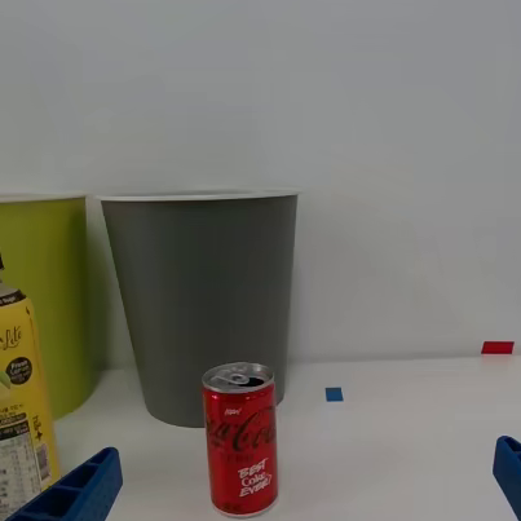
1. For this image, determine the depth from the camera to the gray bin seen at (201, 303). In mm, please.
Approximately 473 mm.
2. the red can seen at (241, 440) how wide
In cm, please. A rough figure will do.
About 5 cm, judging by the image.
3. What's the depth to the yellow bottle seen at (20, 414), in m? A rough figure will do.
Maybe 0.36 m.
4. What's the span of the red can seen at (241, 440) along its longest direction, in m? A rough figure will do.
close to 0.11 m
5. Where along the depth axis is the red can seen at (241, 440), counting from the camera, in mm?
Depth: 359 mm.
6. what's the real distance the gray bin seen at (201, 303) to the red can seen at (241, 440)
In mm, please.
I'd say 160 mm.
